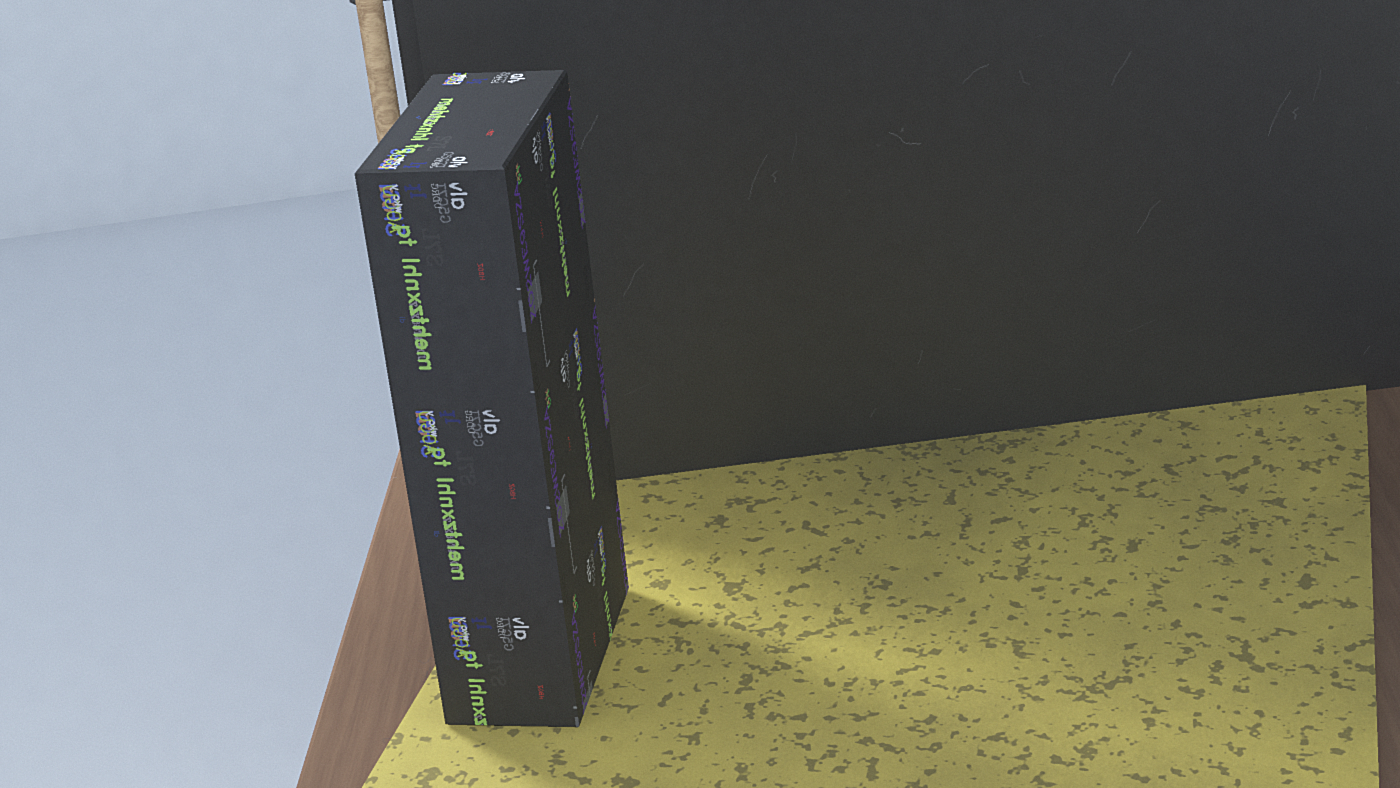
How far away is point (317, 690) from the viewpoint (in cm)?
247.9

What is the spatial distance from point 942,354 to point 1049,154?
8.2 cm

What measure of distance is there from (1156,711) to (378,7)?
184.2cm

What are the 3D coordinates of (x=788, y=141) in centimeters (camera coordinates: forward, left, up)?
(79.0, -3.0, 8.6)

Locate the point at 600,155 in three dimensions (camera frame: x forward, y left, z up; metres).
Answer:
(0.785, 0.034, 0.080)

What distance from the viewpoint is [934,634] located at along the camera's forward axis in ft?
2.392

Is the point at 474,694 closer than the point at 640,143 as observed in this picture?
Yes

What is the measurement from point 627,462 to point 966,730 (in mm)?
201

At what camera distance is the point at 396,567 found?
80.2 centimetres

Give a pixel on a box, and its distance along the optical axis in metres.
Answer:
[498,392], 0.652 metres

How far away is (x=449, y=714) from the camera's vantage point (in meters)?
0.705

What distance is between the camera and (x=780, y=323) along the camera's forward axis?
819 millimetres

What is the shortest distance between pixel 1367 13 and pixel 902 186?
0.168m

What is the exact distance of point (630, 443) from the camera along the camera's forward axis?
834 millimetres

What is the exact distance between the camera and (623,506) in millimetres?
822

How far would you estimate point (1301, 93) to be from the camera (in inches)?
31.57

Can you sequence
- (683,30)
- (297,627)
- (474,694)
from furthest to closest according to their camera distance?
(297,627) > (683,30) > (474,694)

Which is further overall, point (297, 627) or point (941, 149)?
point (297, 627)
